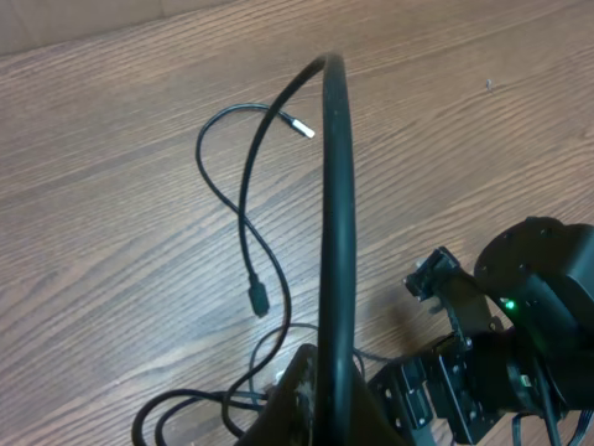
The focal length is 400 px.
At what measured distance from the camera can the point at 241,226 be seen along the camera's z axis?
44.3cm

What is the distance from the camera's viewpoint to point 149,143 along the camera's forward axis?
46.0 cm

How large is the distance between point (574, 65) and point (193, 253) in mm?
653

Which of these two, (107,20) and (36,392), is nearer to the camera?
(36,392)

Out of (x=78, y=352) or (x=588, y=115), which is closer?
(x=78, y=352)

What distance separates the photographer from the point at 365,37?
22.04 inches

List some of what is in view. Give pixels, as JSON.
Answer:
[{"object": "pinched cable", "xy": [334, 223]}]

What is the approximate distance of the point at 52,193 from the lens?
1.400 feet

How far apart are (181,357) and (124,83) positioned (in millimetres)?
315

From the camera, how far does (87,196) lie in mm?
431

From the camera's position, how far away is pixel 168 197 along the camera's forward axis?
0.44 meters

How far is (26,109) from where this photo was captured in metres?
0.45

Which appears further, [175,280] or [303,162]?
[303,162]

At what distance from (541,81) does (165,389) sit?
2.154 feet

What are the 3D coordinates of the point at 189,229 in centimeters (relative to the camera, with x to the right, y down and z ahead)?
(-11.2, 0.7, 43.5)

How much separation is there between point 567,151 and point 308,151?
38.4cm

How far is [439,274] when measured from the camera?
304 mm

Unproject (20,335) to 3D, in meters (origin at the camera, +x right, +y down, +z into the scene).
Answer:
(-0.250, 0.102, 0.382)
